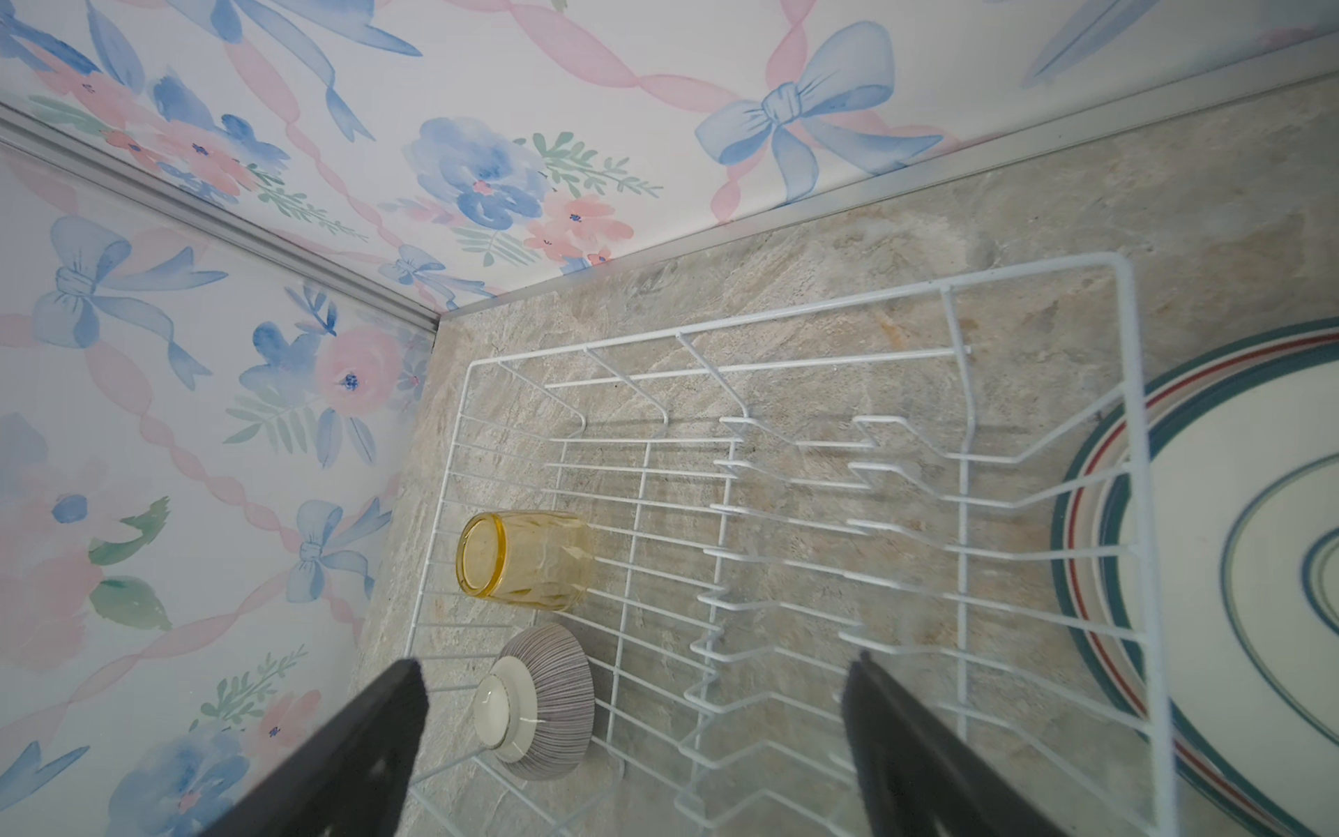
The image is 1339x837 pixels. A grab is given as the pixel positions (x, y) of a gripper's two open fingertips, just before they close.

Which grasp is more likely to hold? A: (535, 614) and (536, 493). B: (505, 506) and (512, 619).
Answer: B

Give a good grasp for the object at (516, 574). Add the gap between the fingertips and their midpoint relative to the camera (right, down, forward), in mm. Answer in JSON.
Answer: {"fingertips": [[505, 618], [522, 498]], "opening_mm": 90, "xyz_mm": [-99, 106, 389]}

